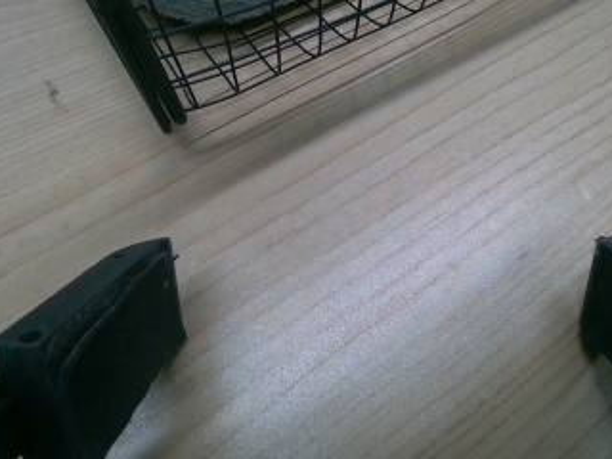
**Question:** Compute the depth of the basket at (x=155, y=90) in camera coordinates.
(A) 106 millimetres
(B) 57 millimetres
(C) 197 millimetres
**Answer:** A

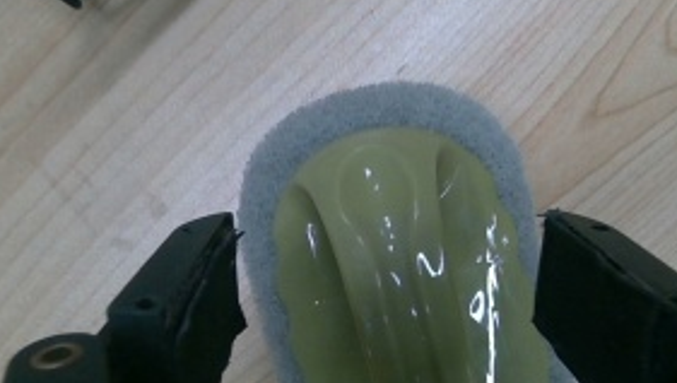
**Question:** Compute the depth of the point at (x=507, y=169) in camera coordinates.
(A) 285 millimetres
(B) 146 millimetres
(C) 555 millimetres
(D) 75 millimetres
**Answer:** B

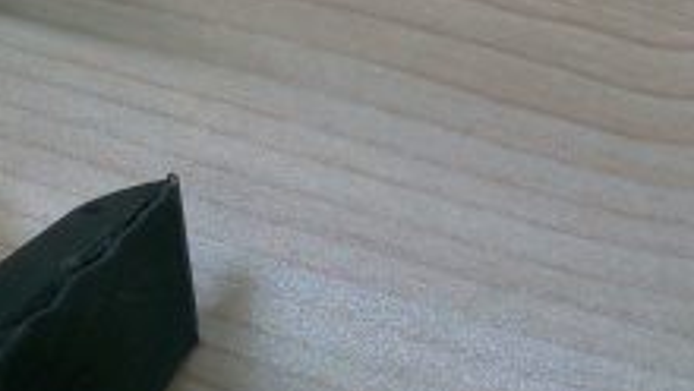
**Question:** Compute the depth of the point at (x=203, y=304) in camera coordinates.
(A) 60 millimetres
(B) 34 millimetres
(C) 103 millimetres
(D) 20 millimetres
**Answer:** C

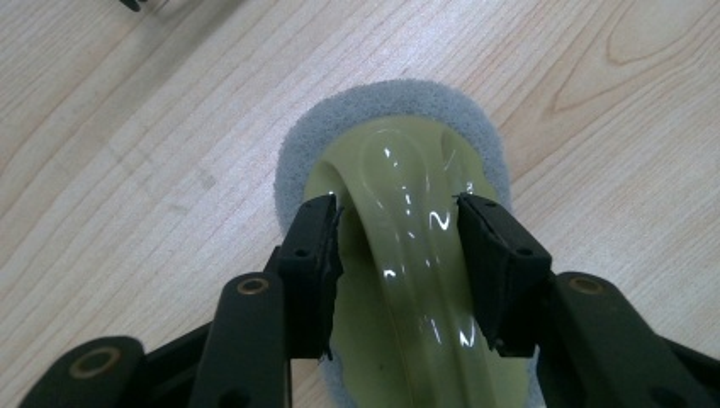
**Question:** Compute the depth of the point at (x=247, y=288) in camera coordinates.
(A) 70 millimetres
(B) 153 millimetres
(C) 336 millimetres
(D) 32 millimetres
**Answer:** A

